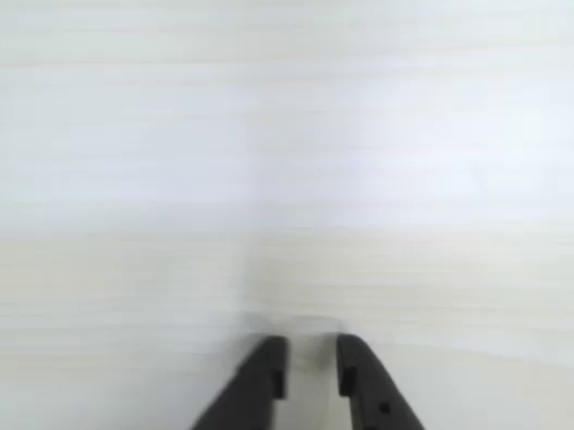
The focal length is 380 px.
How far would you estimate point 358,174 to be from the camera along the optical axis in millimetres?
132

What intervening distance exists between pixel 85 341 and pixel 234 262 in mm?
61

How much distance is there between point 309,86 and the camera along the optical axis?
132mm

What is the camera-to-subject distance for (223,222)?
13.1 cm

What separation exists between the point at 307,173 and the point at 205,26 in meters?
0.062

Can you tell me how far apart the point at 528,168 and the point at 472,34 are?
0.048 meters

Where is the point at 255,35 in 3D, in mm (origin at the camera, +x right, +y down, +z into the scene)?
(-11, -62, 133)

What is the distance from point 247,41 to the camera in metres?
0.133

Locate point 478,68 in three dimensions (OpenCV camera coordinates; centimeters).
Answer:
(6.3, -4.9, 13.2)

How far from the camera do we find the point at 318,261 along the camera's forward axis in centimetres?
13.1

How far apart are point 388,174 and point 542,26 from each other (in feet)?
0.228

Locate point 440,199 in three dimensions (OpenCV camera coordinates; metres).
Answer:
(0.052, -0.005, 0.131)

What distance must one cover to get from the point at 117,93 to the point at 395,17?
9.9 centimetres

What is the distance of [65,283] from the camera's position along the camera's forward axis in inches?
5.16

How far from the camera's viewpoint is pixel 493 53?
5.22 inches

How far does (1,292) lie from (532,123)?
193 millimetres

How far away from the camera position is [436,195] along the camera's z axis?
0.131 metres

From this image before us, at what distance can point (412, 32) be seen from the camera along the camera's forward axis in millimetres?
133
